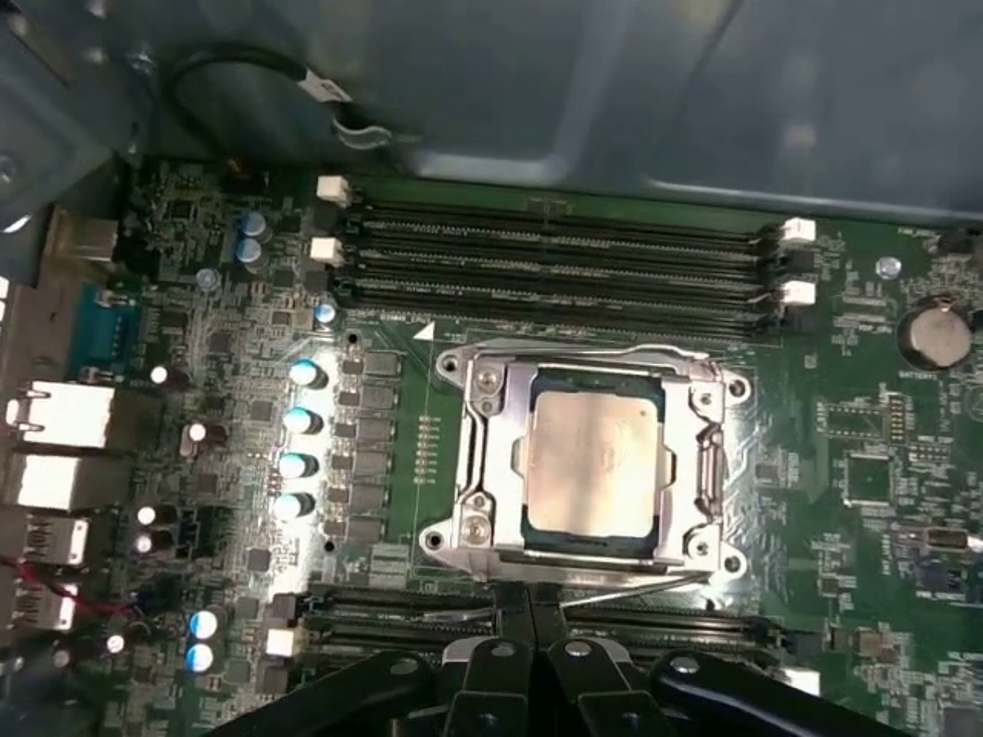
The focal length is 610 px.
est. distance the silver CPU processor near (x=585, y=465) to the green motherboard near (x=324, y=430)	82mm
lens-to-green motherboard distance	193mm
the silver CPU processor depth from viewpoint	186mm
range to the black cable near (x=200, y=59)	148mm
